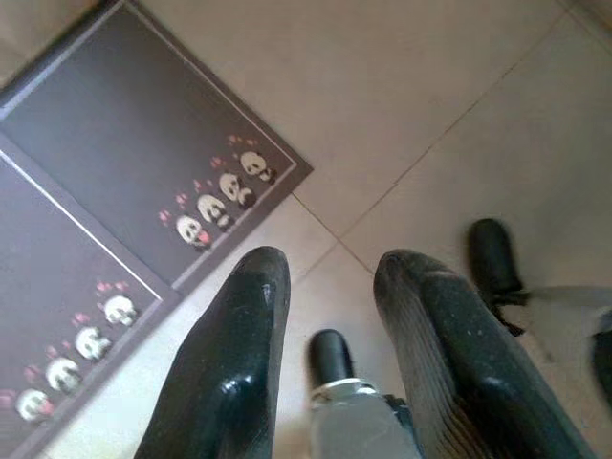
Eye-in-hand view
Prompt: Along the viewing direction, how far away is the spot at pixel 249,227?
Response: 64.9 centimetres.

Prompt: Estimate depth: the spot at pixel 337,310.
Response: 65.5 centimetres.

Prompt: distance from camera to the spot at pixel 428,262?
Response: Roughly 8.2 centimetres from the viewpoint.

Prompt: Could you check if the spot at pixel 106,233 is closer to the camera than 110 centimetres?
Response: yes

